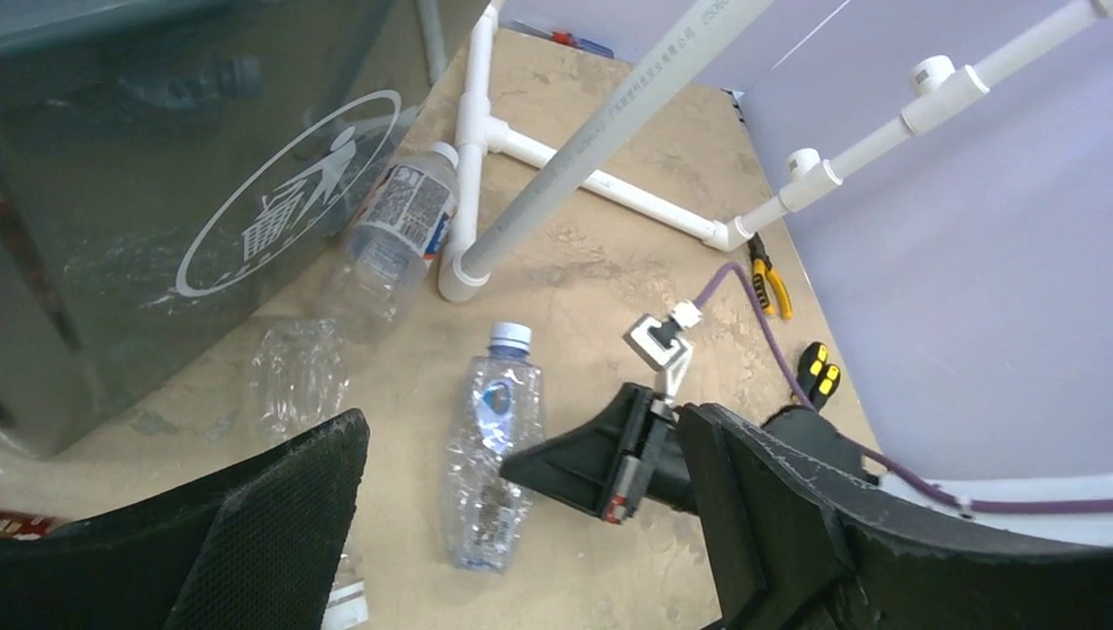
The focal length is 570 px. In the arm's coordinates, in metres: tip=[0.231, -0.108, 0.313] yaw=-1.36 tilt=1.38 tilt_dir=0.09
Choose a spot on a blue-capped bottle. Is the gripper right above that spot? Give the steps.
Blue-capped bottle: at (500, 412)
Where the gripper would land: (315, 541)
Gap right in the image ≈ 0.106 m
Gap up in the image ≈ 0.093 m
Image right, in the arm's axes = (cos(yaw), sin(yaw)) = (cos(-1.36), sin(-1.36)) = (0.209, -0.978)
Image up, in the arm's axes = (-sin(yaw), cos(yaw)) = (0.978, 0.209)
Move = gap right × image right + gap up × image up = 0.106 × (0.209, -0.978) + 0.093 × (0.978, 0.209) = (0.113, -0.084) m
Goal = tip + move = (0.231, -0.108) + (0.113, -0.084) = (0.344, -0.192) m
Distance to move = √(0.113² + (-0.084)²) = 0.141 m
Lined up (within 0.02 m)? 0.141 ≥ 0.02, so no
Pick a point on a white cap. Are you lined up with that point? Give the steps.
White cap: at (512, 335)
Where the gripper would land: (315, 541)
Gap right in the image ≈ 0.101 m
Gap up in the image ≈ 0.148 m
Image right, in the arm's axes = (cos(yaw), sin(yaw)) = (cos(-1.36), sin(-1.36)) = (0.209, -0.978)
Image up, in the arm's axes = (-sin(yaw), cos(yaw)) = (0.978, 0.209)
Move = gap right × image right + gap up × image up = 0.101 × (0.209, -0.978) + 0.148 × (0.978, 0.209) = (0.166, -0.068) m
Goal = tip + move = (0.231, -0.108) + (0.166, -0.068) = (0.397, -0.176) m
Distance to move = √(0.166² + (-0.068)²) = 0.179 m
Lined up (within 0.02 m)? 0.179 ≥ 0.02, so no
